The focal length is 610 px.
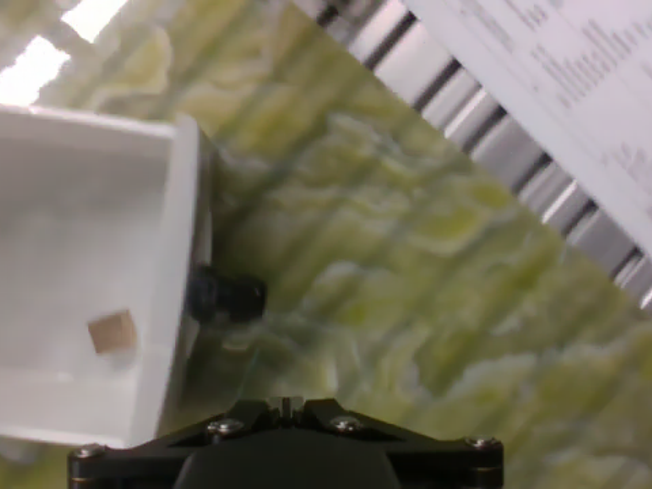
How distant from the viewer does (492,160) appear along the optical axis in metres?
0.379

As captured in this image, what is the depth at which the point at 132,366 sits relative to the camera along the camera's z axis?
1.203ft

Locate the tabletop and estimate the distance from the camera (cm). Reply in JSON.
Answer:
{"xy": [431, 313], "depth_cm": 37.7}

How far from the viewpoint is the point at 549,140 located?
38.0cm

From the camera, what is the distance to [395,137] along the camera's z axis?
0.376m

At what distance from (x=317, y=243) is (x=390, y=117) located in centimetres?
8.9

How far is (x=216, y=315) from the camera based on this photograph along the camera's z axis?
0.300 meters

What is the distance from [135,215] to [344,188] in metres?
0.129

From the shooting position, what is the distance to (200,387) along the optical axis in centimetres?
37.2

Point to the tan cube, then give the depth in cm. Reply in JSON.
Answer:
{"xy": [110, 333], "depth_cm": 36.7}

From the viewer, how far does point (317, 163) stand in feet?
1.230

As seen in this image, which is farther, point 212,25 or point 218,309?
point 212,25

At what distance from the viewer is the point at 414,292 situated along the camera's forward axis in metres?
0.376

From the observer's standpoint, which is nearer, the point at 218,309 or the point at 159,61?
the point at 218,309

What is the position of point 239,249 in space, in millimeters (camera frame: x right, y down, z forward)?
(-53, 3, 373)

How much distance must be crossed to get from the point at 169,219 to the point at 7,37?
18.7 centimetres

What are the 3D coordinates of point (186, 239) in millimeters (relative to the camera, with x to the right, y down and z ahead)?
(-65, -2, 285)

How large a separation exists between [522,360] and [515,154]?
12.5 cm
